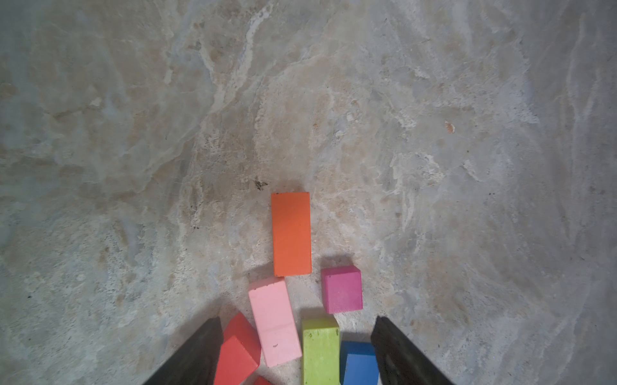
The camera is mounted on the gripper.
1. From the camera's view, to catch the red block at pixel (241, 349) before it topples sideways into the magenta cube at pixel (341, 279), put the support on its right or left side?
right
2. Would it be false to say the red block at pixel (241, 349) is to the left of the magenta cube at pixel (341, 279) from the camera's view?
no
